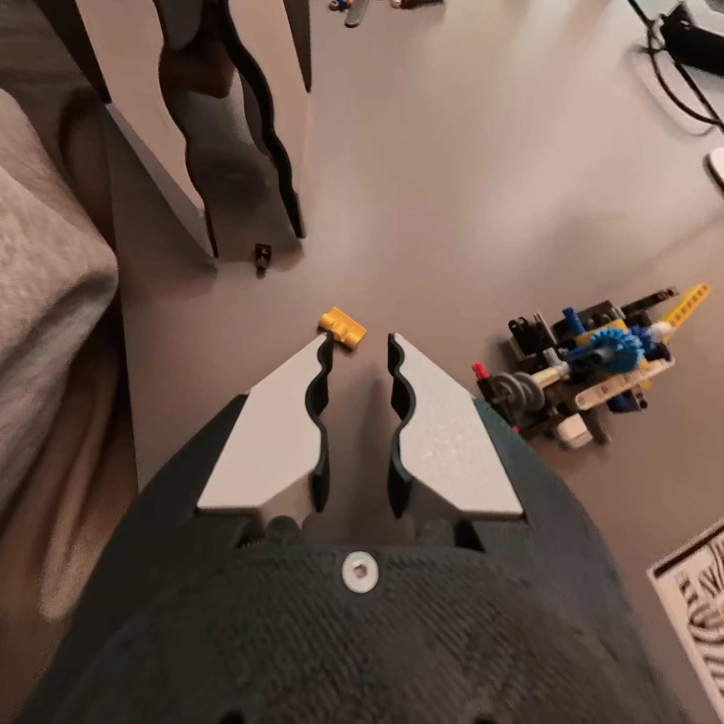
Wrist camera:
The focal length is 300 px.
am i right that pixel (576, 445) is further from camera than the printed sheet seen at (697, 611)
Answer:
no
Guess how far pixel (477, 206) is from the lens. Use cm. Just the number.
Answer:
22.4
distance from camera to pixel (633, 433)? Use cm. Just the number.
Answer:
19.1
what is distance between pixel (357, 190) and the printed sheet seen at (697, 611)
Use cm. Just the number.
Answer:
31.4
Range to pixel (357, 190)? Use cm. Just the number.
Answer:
20.5
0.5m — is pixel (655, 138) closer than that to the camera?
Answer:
yes
